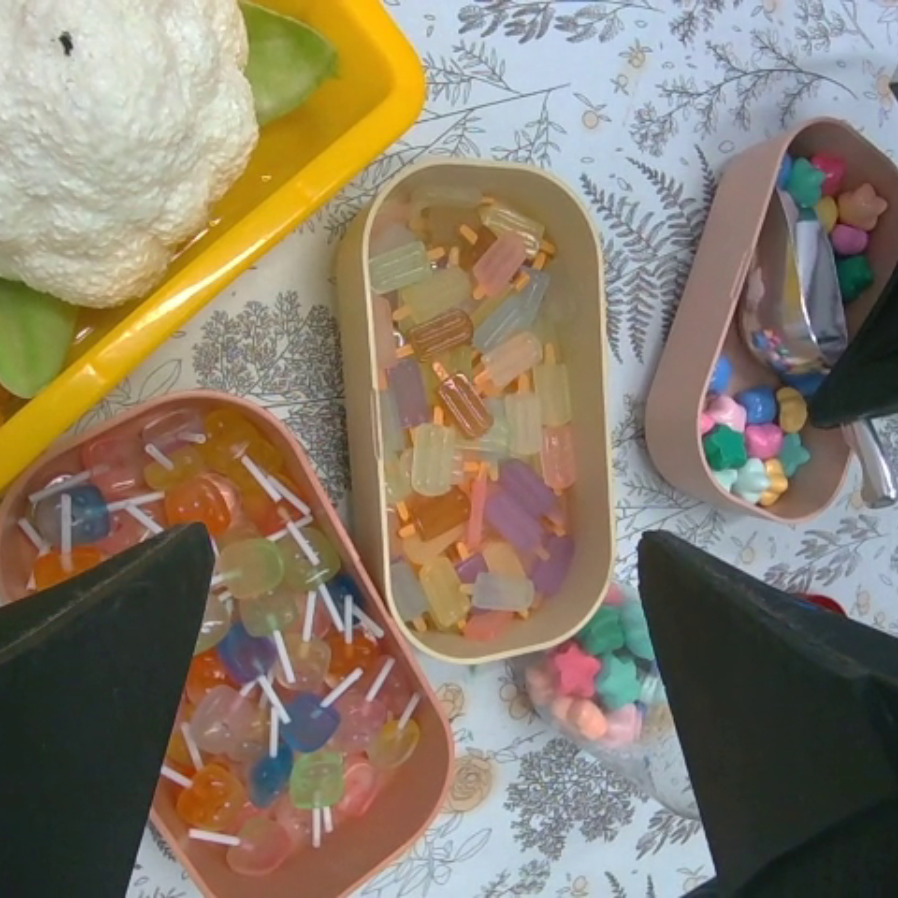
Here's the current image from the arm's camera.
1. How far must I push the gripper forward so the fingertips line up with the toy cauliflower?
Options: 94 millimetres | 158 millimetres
94 millimetres
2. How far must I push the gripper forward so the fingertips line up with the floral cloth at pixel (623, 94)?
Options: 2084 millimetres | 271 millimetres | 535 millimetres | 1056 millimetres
271 millimetres
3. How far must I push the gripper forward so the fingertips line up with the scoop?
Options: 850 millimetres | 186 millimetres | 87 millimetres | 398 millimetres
186 millimetres
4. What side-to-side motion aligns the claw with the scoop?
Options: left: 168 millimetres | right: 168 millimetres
right: 168 millimetres
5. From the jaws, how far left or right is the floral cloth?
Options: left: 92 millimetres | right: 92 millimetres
right: 92 millimetres
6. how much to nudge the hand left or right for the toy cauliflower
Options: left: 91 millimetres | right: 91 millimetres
left: 91 millimetres
